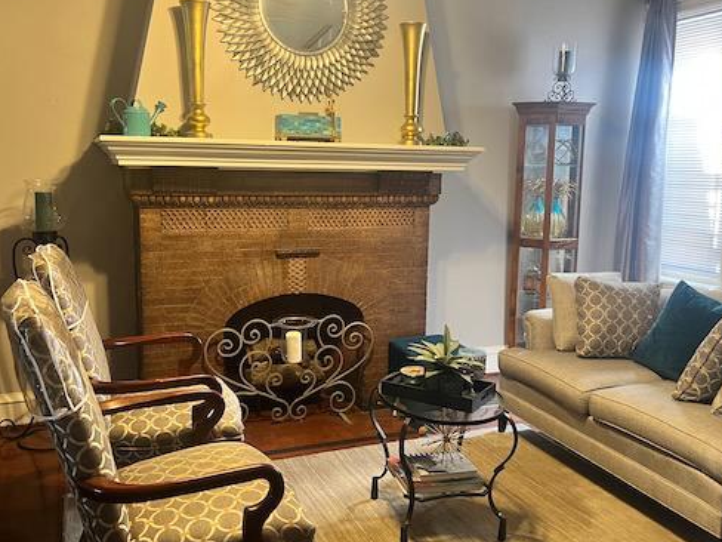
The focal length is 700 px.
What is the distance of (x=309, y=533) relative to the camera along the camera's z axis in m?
1.92

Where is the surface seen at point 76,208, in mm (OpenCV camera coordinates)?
(-1511, -334, 3702)

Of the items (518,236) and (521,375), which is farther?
(518,236)

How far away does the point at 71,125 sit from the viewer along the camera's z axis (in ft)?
11.9

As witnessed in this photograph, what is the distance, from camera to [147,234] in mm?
3483

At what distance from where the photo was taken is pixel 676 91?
4.68 metres

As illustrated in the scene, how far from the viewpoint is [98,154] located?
3.71 meters

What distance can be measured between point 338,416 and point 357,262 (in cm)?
87

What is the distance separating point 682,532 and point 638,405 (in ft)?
1.67

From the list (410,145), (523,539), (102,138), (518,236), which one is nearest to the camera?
(523,539)

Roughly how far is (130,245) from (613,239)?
11.1ft

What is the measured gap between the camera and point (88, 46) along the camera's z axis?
3.60m

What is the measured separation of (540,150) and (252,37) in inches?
80.7

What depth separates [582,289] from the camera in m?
3.47

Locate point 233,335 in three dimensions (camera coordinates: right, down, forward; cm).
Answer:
(-71, 35, 386)

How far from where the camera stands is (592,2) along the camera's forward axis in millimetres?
4752

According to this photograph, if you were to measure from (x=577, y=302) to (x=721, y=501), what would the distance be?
1.24 metres

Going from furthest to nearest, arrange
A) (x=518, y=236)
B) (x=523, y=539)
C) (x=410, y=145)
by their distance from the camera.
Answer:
(x=518, y=236)
(x=410, y=145)
(x=523, y=539)

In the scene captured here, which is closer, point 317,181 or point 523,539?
point 523,539

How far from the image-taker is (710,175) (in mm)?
4492

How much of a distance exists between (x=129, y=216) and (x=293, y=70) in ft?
3.92

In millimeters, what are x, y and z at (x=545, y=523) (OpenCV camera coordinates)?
(735, 1006, 2792)

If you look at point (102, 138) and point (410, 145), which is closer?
point (102, 138)
